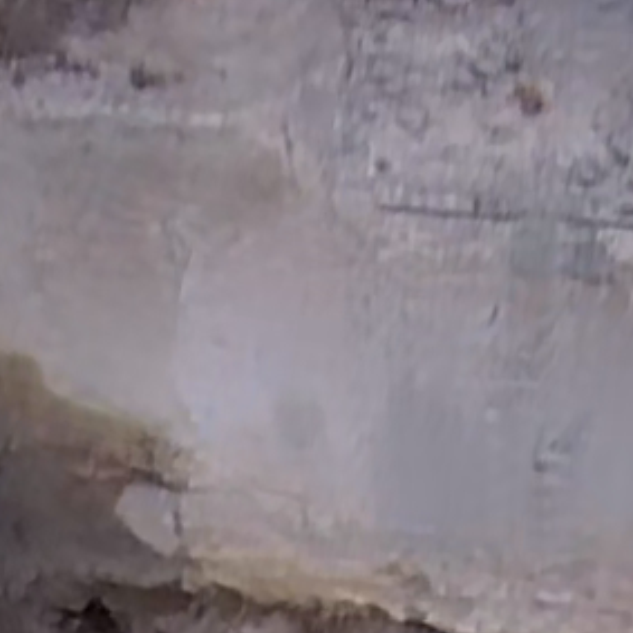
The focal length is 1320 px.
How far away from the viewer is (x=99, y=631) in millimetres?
1097

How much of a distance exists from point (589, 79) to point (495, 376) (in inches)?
6.76

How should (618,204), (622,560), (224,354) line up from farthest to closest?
(622,560) → (224,354) → (618,204)

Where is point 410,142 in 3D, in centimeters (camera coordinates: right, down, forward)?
(5.0, -9.3, 72.1)

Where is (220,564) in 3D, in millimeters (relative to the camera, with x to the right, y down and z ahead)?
(-65, 167, 884)

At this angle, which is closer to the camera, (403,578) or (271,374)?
(271,374)

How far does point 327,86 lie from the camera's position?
729 mm

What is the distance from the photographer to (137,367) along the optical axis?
2.577 ft

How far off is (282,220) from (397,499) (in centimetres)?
21.9

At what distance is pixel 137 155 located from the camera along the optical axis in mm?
690

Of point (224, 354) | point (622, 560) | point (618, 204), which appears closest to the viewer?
point (618, 204)

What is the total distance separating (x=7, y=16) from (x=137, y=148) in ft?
0.328

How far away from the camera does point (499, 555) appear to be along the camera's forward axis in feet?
2.847

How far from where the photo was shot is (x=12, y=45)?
0.702 meters

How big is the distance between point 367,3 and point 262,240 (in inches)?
6.06

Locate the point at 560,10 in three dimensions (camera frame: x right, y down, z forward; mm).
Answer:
(139, -174, 775)

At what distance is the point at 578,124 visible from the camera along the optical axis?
0.725 meters

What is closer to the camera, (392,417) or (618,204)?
(618,204)

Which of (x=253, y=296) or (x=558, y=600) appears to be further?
(x=558, y=600)

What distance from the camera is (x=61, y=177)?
70.3 cm

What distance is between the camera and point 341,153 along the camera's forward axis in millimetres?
706

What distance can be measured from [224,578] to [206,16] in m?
0.381

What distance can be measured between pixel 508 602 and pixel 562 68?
35.3 centimetres
